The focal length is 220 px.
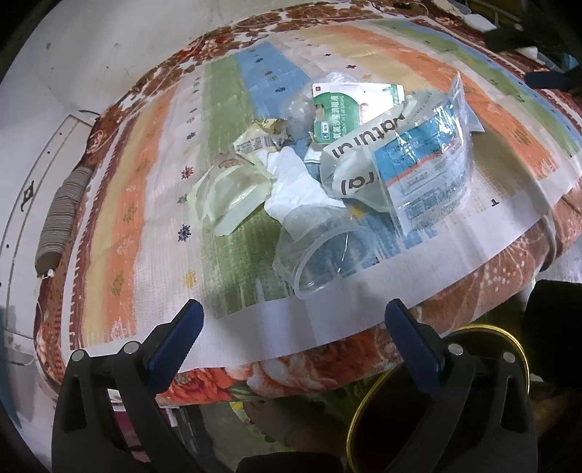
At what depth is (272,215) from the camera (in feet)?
0.694

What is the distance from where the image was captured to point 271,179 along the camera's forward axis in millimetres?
224

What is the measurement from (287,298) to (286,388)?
0.286 ft

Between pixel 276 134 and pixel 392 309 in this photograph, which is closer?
pixel 392 309

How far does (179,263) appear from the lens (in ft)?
0.769

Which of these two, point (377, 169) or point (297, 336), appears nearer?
point (377, 169)

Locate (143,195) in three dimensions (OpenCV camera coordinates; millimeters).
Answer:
(-262, -79, 319)

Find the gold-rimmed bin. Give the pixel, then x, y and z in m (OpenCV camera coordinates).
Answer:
(367, 408), at (0.077, 0.176, 0.177)

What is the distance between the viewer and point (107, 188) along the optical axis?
0.405 m

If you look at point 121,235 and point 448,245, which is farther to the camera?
point 121,235

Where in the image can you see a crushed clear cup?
[320, 251]

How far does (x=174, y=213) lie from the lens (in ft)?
0.895

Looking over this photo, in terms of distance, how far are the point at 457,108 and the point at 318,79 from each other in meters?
0.177

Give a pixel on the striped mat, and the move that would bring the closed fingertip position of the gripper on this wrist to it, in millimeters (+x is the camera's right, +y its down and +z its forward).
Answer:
(127, 204), offset (-310, -102, 197)

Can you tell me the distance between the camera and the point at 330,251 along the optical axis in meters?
0.195

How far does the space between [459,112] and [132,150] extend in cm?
65.9

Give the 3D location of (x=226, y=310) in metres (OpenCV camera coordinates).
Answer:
(-0.064, 0.066, 0.194)

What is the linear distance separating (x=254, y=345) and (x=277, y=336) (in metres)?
0.022

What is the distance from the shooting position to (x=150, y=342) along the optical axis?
68 millimetres

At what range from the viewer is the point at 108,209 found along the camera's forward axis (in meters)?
0.351
